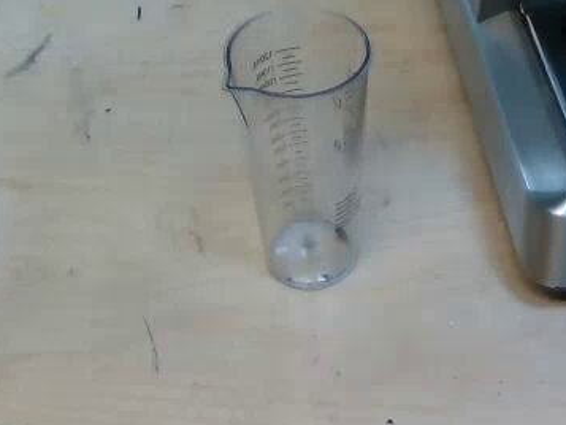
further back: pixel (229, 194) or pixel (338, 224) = pixel (229, 194)
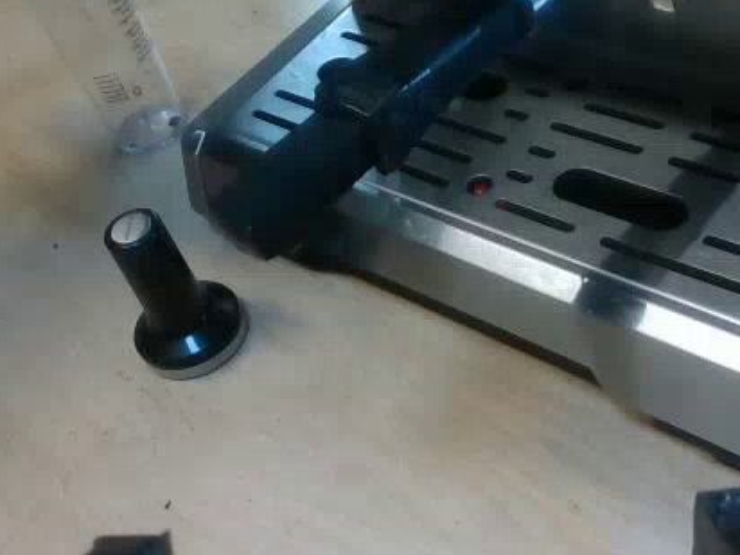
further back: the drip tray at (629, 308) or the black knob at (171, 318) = the black knob
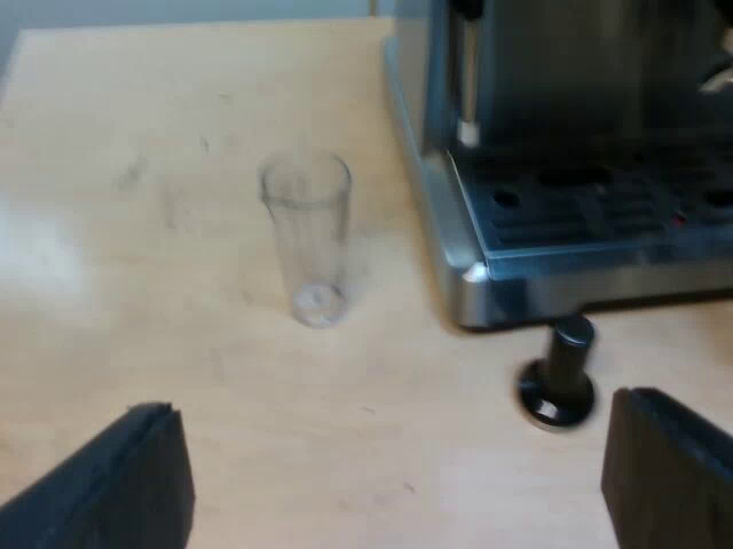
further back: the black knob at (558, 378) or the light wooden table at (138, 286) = the light wooden table
